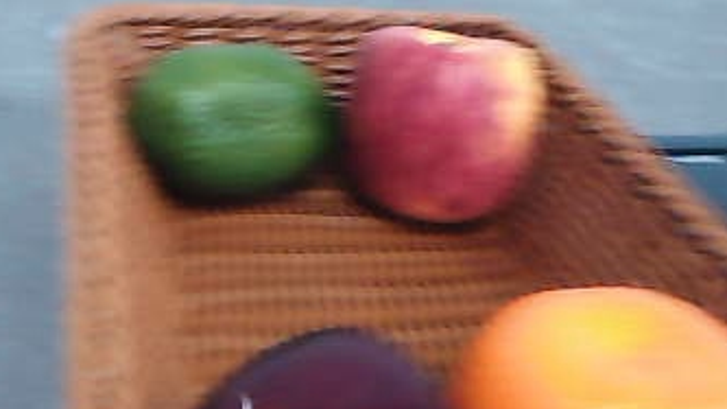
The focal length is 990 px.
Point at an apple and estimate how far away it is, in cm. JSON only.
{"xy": [444, 114], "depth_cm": 34.5}
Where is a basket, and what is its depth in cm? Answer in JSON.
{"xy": [182, 289], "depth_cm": 33.6}
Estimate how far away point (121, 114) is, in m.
0.366
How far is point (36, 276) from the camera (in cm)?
35.3
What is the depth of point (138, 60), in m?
0.400
